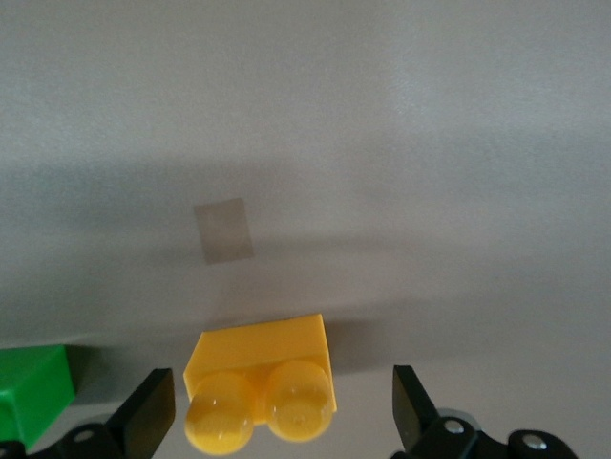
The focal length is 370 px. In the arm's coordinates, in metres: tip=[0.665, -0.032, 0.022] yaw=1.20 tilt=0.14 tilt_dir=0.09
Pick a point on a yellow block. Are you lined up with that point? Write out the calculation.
Yellow block: at (260, 377)
Going straight down, the gripper lands at: (285, 373)
Error right in the image ≈ -0.012 m
Error up in the image ≈ 0.000 m
Image right, in the arm's axes = (cos(yaw), sin(yaw)) = (cos(1.20), sin(1.20)) = (0.362, 0.932)
Image up, in the arm's axes = (-sin(yaw), cos(yaw)) = (-0.932, 0.362)
Move = error right × image right + error up × image up = -0.012 × (0.362, 0.932) + 0.000 × (-0.932, 0.362) = (-0.004, -0.011) m
Target = tip + move = (0.665, -0.032) + (-0.004, -0.011) = (0.661, -0.043) m
Distance to move = √((-0.004)² + (-0.011)²) = 0.012 m
Lined up (within 0.02 m)? 0.012 < 0.02, so yes
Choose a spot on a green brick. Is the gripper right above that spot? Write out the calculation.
Green brick: at (32, 391)
Going straight down, the gripper lands at: (285, 373)
Error right in the image ≈ -0.113 m
Error up in the image ≈ -0.007 m
Image right, in the arm's axes = (cos(yaw), sin(yaw)) = (cos(1.20), sin(1.20)) = (0.362, 0.932)
Image up, in the arm's axes = (-sin(yaw), cos(yaw)) = (-0.932, 0.362)
Move = error right × image right + error up × image up = -0.113 × (0.362, 0.932) + (-0.007) × (-0.932, 0.362) = (-0.034, -0.108) m
Target = tip + move = (0.665, -0.032) + (-0.034, -0.108) = (0.631, -0.140) m
Distance to move = √((-0.034)² + (-0.108)²) = 0.113 m
Lined up (within 0.02 m)? 0.113 ≥ 0.02, so no
